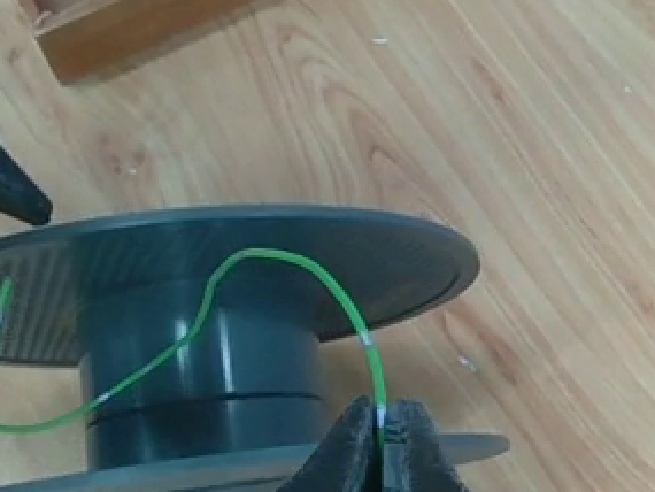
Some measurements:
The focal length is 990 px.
How far away from the viewer does pixel (274, 373) sit? (in m) A rough figure will do.
=> The camera is 0.31m from pixel (274, 373).
i need the depth for pixel (207, 86)
(in m) A rough figure will do.
=> Roughly 0.49m from the viewpoint.
I'm wondering how far pixel (433, 355) is from pixel (589, 63). (in m) A rough figure will do.
=> ~0.17m
Distance of pixel (258, 267) relative to pixel (488, 362)? (in m) A rough figure will do.
=> 0.19m
Quick check: how far is pixel (267, 166) from pixel (274, 373)? (in m) A rough figure will do.
=> Around 0.18m, point to point.
Along the viewing direction, how far away is pixel (488, 362)? (in m) A rough figure will do.
=> 0.45m from the camera.
What's the distance from my viewpoint to pixel (267, 166)? (in m) A rough figure will do.
=> 0.47m, roughly.
What is the distance between the camera and pixel (433, 355)? (in m) A rough figure will do.
=> 0.45m or so.
